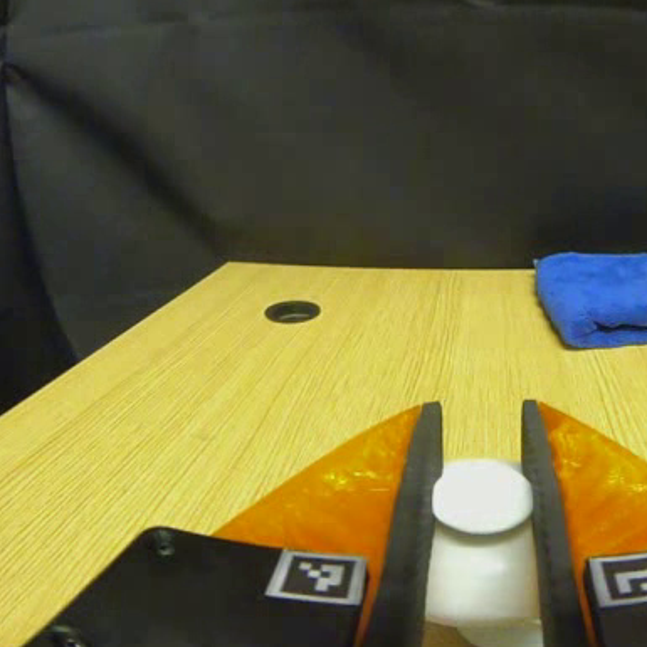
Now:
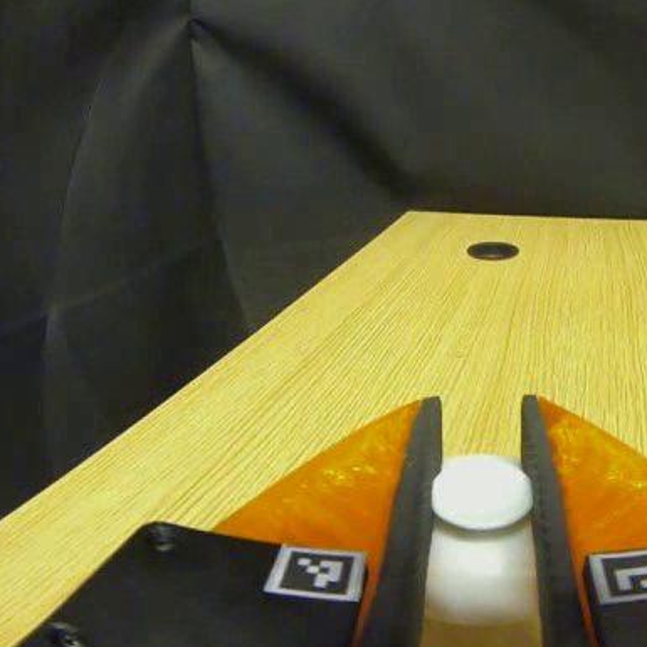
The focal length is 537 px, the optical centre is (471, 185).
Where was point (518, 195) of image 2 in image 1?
[336, 245]
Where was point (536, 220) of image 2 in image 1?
[356, 273]
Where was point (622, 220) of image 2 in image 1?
[445, 270]
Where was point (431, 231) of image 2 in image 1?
[242, 284]
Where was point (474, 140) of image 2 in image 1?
[279, 187]
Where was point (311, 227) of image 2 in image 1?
[129, 279]
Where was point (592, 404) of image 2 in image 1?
hidden
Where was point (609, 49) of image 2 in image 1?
[417, 84]
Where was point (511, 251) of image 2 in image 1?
[313, 312]
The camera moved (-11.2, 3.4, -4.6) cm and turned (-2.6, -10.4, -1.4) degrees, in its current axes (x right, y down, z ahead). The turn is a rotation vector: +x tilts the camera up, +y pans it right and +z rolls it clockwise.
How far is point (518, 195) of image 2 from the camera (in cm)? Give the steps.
Same point in image 1: (336, 245)
Lens distortion: too large to triangulate
Estimated depth ~ 66.9 cm
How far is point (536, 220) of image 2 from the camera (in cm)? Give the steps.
Same point in image 1: (356, 273)
Lens distortion: too large to triangulate
Estimated depth ~ 67.3 cm
